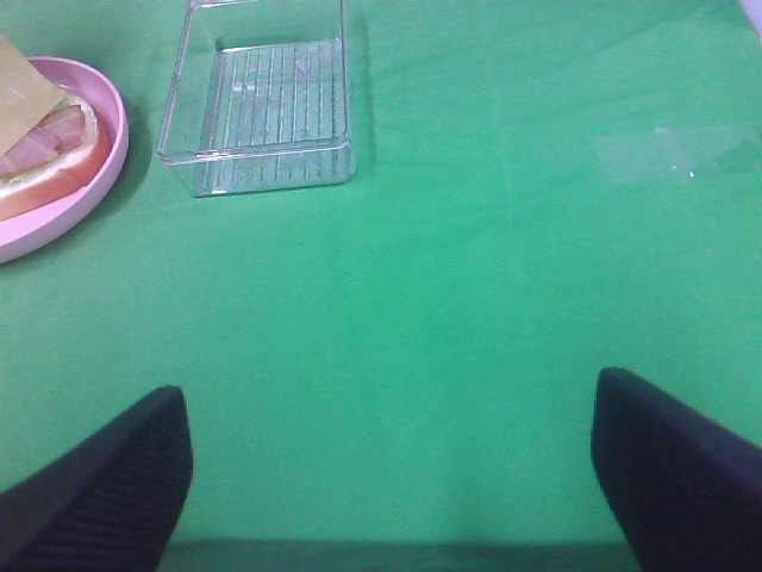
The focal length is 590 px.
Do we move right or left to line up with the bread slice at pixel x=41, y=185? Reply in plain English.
To bring the tool in line with the bread slice at pixel x=41, y=185, nudge it left.
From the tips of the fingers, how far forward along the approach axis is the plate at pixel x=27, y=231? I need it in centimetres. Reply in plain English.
The approach-axis offset between the TCP and the plate at pixel x=27, y=231 is 28.3 centimetres.
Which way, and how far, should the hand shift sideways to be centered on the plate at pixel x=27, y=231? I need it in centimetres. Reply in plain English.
The lateral offset of the plate at pixel x=27, y=231 from the gripper fingertips is 22.8 centimetres left.
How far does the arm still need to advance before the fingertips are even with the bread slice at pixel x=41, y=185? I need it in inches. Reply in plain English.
Along where the gripper points, the separation between its tips and the bread slice at pixel x=41, y=185 is 13.0 inches.
